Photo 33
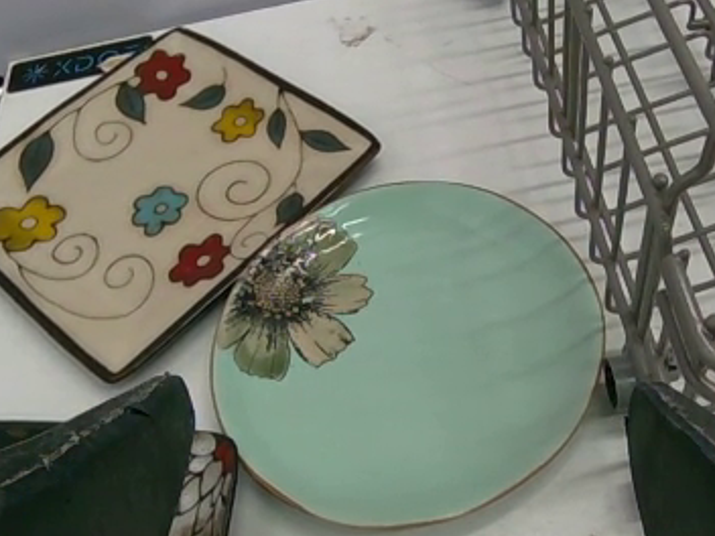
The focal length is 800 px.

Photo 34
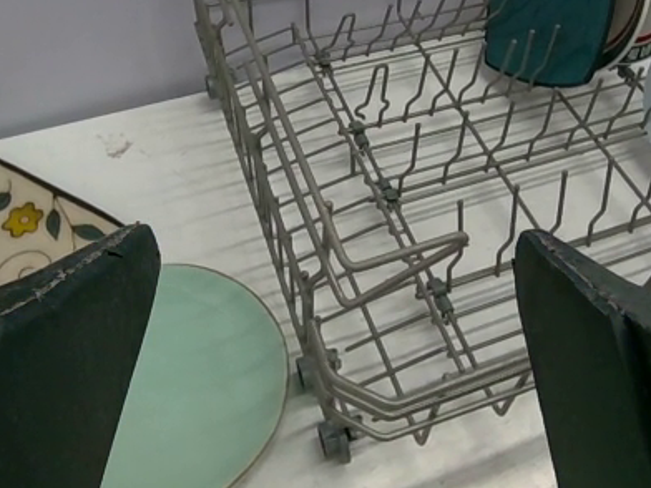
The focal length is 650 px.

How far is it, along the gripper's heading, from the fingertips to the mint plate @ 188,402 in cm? 8.8
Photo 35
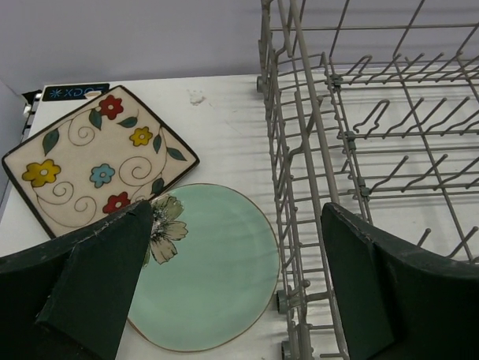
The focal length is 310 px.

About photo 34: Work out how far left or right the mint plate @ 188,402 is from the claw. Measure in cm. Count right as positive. -12.0
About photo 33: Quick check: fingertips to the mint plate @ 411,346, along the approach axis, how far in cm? 16.6
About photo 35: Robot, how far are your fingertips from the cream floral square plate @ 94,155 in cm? 37.9
